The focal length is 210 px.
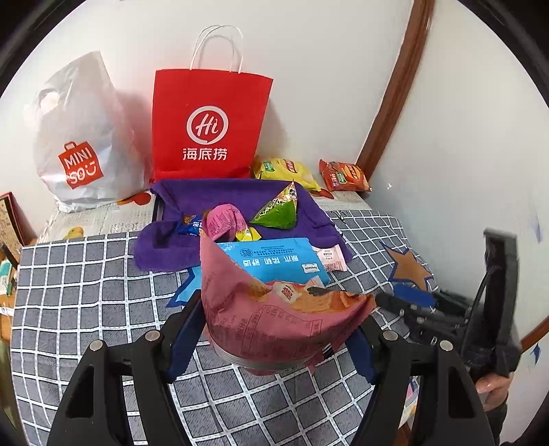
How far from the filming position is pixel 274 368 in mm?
91

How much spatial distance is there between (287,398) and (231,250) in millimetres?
202

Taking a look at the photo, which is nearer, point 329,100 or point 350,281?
point 350,281

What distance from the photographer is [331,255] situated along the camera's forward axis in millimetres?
373

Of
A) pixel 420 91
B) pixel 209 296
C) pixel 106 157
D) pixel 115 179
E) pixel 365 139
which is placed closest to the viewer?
pixel 209 296

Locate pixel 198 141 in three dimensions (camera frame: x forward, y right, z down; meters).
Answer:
(0.383, -0.147, -0.198)

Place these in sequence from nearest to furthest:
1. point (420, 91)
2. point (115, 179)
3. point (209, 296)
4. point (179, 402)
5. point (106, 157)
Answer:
point (209, 296)
point (179, 402)
point (106, 157)
point (115, 179)
point (420, 91)

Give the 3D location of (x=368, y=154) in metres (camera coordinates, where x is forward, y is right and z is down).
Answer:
(0.677, 0.362, -0.311)

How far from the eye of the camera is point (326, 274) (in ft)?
0.946

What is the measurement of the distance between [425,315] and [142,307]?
1.069 ft

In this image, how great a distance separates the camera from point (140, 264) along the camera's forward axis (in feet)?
0.895

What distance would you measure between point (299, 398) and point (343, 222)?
39.5 centimetres

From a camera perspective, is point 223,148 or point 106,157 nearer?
point 106,157

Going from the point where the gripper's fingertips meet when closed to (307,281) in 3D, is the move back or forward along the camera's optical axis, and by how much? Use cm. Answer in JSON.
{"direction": "forward", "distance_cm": 14.0}

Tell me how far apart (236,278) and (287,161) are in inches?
21.43

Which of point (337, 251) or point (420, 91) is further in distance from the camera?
point (420, 91)

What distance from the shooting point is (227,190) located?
45.8 cm

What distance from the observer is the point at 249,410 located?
0.179 m

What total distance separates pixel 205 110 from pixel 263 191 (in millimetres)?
228

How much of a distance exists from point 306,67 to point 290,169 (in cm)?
30.1

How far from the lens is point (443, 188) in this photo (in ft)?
1.487

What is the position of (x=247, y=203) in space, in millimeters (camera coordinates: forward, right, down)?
(455, -50, -76)

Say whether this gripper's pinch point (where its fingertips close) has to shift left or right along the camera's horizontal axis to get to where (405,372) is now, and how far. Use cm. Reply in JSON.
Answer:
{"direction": "right", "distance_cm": 4.6}

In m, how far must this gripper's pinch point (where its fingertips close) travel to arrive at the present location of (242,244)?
0.165

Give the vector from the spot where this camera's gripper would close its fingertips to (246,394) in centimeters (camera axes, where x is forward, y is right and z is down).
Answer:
(6.2, -2.7, 14.4)

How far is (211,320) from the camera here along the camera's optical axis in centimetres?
8.9

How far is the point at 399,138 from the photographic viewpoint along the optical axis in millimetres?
569
